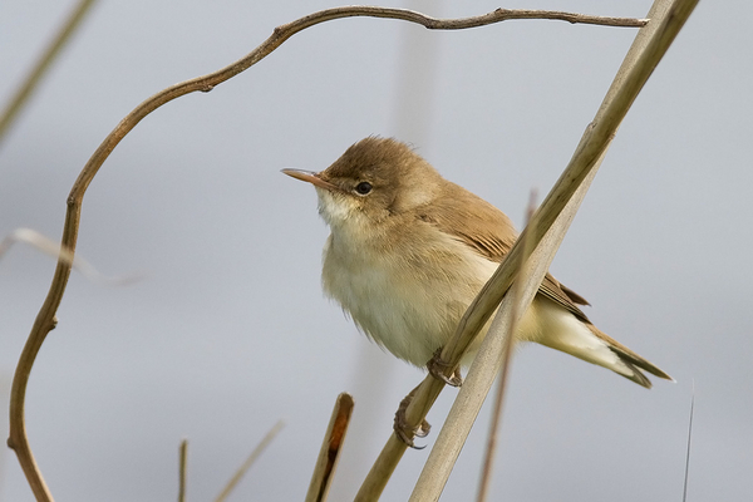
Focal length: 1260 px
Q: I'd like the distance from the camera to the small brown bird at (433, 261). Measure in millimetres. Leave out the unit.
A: 336
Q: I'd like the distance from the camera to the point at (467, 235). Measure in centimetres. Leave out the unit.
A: 34.9
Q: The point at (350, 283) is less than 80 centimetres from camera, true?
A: Yes.
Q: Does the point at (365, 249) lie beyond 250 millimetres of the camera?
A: Yes.
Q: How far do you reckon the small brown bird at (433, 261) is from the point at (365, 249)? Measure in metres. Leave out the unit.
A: 0.020
